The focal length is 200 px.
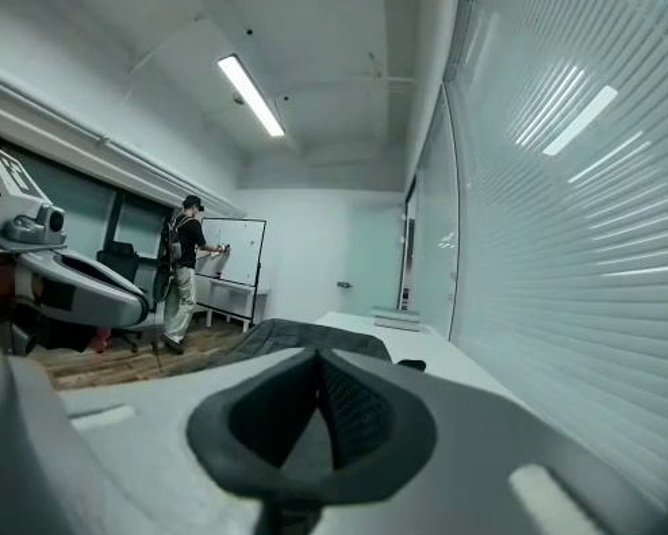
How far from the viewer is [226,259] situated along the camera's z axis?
104.89 inches

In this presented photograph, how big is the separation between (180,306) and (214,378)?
2.320 metres

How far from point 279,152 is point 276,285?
245.5 centimetres

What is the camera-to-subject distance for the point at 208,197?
2.725 metres

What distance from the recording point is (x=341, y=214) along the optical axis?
303.0 cm

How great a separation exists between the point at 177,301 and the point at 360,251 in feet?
7.768

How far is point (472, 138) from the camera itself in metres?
0.671

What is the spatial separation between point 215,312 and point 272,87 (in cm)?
355.5

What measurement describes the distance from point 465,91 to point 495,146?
0.423 metres

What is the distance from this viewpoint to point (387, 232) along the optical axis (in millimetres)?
2846

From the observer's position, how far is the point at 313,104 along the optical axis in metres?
2.382

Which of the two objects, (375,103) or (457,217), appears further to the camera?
(375,103)

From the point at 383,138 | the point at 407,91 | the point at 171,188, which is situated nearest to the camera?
the point at 407,91

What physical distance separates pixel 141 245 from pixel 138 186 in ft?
2.900

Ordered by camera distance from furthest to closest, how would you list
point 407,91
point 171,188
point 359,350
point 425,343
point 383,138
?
1. point 383,138
2. point 171,188
3. point 407,91
4. point 425,343
5. point 359,350

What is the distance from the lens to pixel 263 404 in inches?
2.59

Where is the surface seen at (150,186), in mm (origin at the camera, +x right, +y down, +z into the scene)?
(-2327, -994, 1913)

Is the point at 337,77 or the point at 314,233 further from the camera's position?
the point at 314,233

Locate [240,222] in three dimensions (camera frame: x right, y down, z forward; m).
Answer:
(-1.334, -0.622, 2.678)

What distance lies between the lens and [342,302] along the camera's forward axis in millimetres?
2903

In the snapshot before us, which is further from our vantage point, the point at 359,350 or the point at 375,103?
the point at 375,103

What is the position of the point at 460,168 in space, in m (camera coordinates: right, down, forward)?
(0.607, -0.456, 0.824)

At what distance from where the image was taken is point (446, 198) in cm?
102.7
